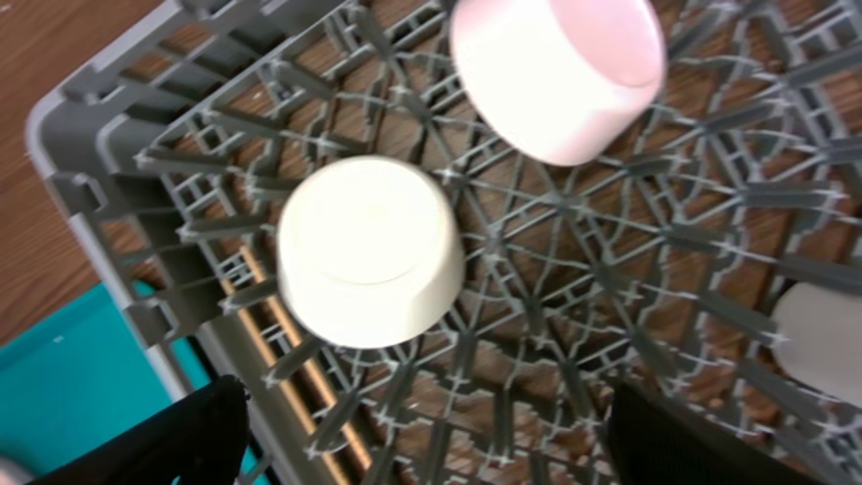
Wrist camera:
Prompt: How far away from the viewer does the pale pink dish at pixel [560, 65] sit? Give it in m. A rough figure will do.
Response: 0.19 metres

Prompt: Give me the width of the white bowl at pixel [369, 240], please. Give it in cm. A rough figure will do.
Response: 10 centimetres

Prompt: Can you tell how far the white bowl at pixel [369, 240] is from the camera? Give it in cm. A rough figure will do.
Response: 24 centimetres

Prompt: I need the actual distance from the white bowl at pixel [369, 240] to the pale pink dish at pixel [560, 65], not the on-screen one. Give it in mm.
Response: 126 millimetres

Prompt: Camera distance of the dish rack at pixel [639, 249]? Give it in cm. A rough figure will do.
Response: 30 centimetres

